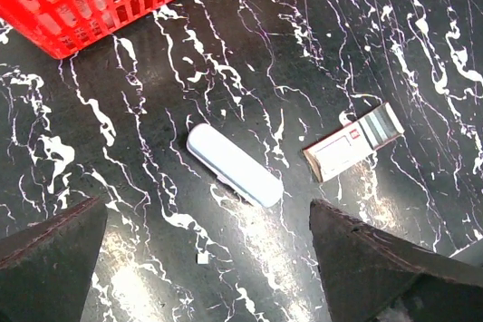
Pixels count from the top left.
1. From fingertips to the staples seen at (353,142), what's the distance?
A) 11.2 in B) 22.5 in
A
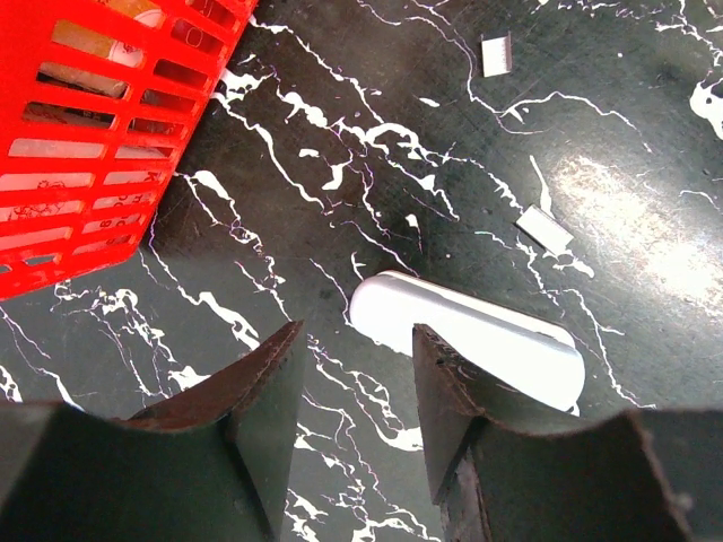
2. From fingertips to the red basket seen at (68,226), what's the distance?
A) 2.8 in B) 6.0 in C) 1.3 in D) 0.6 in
B
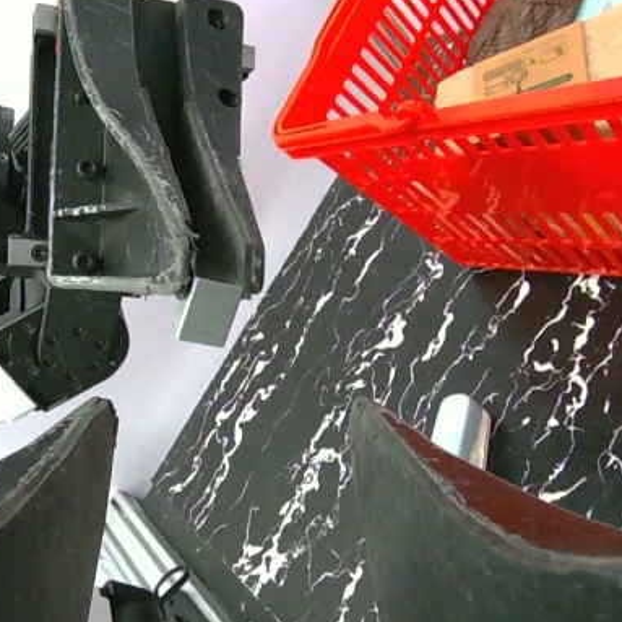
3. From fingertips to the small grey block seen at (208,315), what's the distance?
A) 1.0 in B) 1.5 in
A
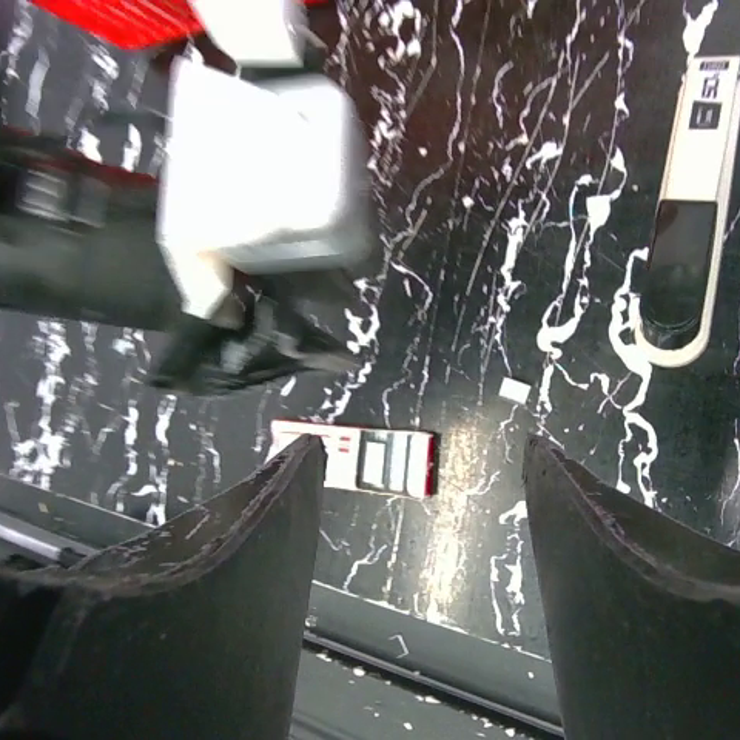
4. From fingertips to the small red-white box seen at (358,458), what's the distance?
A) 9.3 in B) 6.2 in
A
